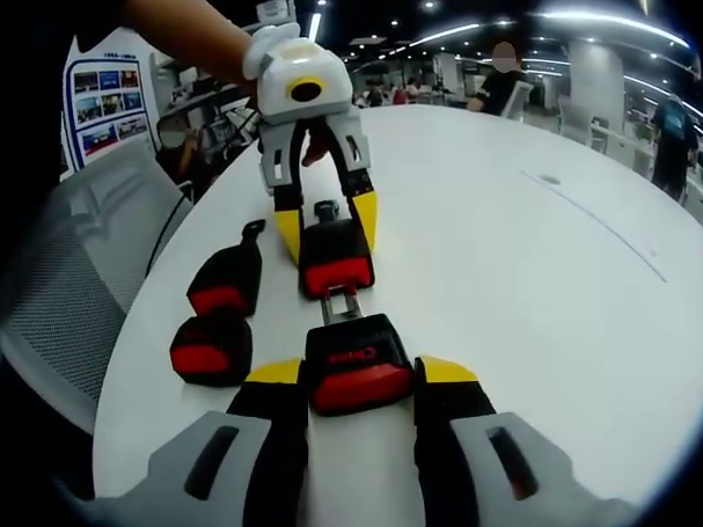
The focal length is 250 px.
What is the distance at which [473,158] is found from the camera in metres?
0.393

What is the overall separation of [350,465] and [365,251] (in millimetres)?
131

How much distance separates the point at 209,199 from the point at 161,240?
0.158 m

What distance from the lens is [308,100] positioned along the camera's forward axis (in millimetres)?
146

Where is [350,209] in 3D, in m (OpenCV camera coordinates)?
(-0.001, -0.047, 0.209)

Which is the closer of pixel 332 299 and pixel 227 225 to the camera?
pixel 332 299

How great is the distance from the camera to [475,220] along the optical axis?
0.746 feet

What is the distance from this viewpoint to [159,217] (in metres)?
0.320

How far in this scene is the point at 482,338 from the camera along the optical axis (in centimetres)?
12.9

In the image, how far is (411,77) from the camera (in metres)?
4.374

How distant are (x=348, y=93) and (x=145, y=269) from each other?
13.67 inches

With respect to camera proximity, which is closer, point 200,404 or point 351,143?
point 200,404

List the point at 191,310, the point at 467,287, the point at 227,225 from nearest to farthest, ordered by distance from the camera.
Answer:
1. the point at 467,287
2. the point at 191,310
3. the point at 227,225

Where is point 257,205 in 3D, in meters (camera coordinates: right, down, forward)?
(-0.141, -0.086, 0.341)

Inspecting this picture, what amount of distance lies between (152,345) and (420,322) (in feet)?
0.728

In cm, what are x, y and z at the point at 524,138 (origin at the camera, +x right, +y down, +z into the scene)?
(53.3, -38.2, 54.0)

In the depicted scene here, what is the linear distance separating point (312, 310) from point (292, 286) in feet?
0.110

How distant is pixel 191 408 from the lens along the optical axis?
111mm

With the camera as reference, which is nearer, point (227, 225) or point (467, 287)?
point (467, 287)

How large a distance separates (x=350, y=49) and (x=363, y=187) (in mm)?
6828

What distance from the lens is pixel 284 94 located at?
139mm

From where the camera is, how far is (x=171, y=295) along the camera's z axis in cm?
20.3

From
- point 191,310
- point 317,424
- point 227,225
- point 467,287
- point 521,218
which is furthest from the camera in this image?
point 227,225
